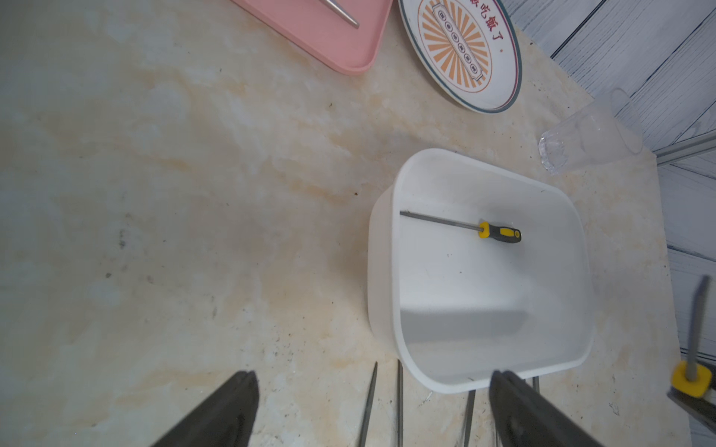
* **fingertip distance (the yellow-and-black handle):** 9.9 inches.
